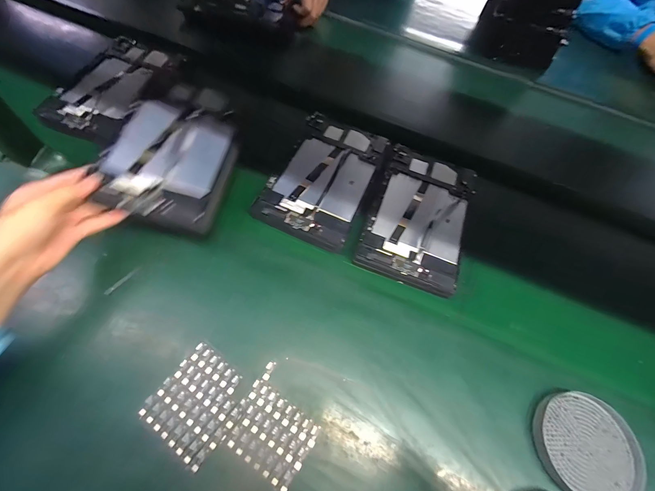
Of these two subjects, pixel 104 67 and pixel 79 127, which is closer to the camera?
pixel 79 127

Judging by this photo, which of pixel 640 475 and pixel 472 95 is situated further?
pixel 472 95

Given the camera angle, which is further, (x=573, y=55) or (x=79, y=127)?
(x=573, y=55)

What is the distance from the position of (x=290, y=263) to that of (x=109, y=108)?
1.395ft

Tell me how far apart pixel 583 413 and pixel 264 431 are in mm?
389

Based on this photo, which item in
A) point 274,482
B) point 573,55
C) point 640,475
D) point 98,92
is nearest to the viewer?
point 274,482

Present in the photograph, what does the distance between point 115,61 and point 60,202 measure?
392mm

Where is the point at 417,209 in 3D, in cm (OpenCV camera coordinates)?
(14.3, -5.7, 48.9)

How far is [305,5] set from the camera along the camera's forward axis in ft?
2.219

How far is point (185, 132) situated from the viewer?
42.7 cm

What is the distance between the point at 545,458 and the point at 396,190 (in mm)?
396

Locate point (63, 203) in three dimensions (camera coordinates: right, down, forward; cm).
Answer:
(-30.1, -4.8, 33.4)

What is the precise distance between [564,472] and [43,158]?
2.719 feet

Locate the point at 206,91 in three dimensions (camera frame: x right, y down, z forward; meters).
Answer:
(-0.187, -0.237, 0.465)

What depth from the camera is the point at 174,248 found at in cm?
41.1

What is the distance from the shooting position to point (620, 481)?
1.130 feet

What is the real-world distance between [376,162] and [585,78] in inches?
33.68

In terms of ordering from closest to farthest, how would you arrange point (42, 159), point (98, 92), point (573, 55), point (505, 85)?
point (42, 159)
point (98, 92)
point (505, 85)
point (573, 55)

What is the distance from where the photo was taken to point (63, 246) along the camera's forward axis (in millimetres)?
345

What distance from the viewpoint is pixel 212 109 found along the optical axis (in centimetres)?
46.5

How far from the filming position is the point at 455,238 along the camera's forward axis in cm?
47.5

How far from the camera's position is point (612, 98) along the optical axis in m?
0.915

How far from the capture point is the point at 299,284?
1.656ft
